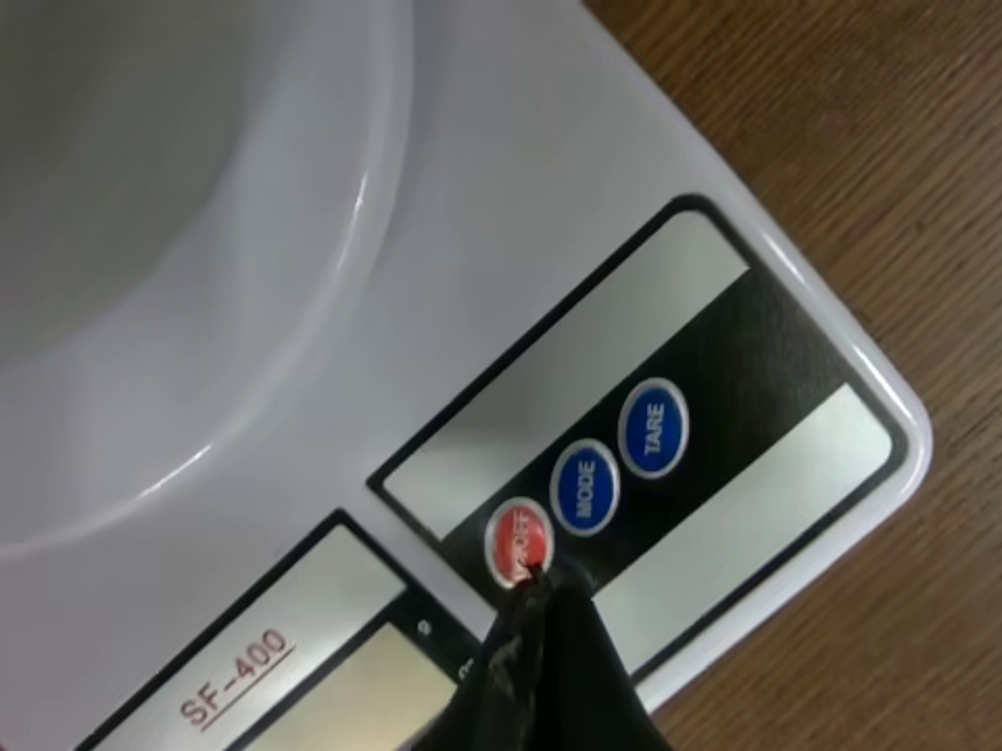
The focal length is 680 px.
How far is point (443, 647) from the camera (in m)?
0.113
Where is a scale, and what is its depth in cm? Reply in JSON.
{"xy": [470, 343], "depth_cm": 10.5}
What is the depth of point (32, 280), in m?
0.088
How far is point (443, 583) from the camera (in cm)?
11.1
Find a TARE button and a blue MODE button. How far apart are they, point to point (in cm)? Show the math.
TARE button: pixel (587, 487), depth ≈ 10.8 cm
Blue MODE button: pixel (656, 424), depth ≈ 10.7 cm
Difference in the image plane ≈ 1.5 cm
Depth difference = 10.8 - 10.7 = 0.1 cm
Distance = sqrt(difference in the image plane^2 + depth difference^2) = sqrt(1.5^2 + 0.1^2) = 1.5 cm
